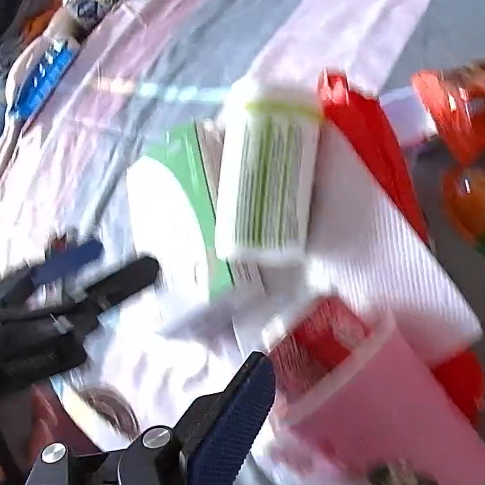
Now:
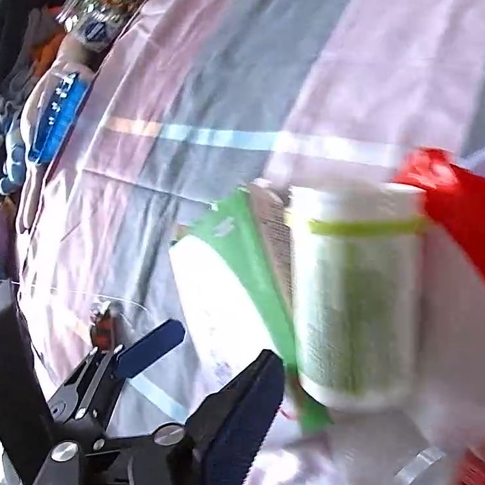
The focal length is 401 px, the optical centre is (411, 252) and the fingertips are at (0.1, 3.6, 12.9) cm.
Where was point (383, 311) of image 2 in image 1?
[285, 171]
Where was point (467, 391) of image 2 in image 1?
[346, 254]
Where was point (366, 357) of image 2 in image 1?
[265, 213]
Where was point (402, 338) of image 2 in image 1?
[298, 204]
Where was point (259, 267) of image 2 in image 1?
[197, 175]
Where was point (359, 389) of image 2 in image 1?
[261, 240]
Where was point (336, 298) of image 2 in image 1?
[249, 160]
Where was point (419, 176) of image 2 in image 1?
[321, 91]
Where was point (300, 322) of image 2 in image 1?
[221, 206]
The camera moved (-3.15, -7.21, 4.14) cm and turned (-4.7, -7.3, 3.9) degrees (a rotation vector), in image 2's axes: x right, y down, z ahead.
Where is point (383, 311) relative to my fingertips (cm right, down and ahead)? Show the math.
Match in image 1: (285, 171)
Lens distortion: small
Without the rotation = (285, 171) rotated by (4.7, 7.3, -3.9) degrees = (331, 146)
Disparity in y = 146 − 311 = -165 px
Pixels from centre = 146 − 252 = -106 px
Depth = (focal length × move down − pixels from centre × move ahead) ÷ disparity = (401 × (-7.21) − (-106) × 4.14) ÷ (-165) = (-2891.21 − (-438.84)) ÷ (-165) = -2452.37 ÷ (-165) = 14.9 cm
Right of the camera = (x − centre x) × depth ÷ focal length = (383 − 411) × 14.9 ÷ 401 = -1.0 cm
Down from the camera = (y − centre y) × depth ÷ focal length = (311 − 252) × 14.9 ÷ 401 = 2.2 cm
Offset = (right, down, depth) − fingertips = (-1.0, 2.2, 14.9) − (0.1, 3.6, 12.9) = (-1.1, -1.4, 2.0) cm
Between the fingers? no
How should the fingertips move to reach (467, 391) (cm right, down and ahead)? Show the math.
Match in image 1: (346, 254)
Lens distortion: small
Without the rotation = (346, 254) rotated by (4.7, 7.3, -3.9) degrees = (397, 224)
Disparity in y = 224 − 391 = -167 px
Pixels from centre = 224 − 252 = -28 px
Depth = (focal length × move down − pixels from centre × move ahead) ÷ disparity = (401 × (-7.21) − (-28) × 4.14) ÷ (-167) = (-2891.21 − (-115.92)) ÷ (-167) = -2775.29 ÷ (-167) = 16.6 cm
Right of the camera ≈ 2.4 cm
Down from the camera ≈ 6.1 cm
Offset = (right, down, depth) − fingertips = (2.4, 6.1, 16.6) − (0.1, 3.6, 12.9) = (2.3, 2.5, 3.7) cm
Between the fingers? no
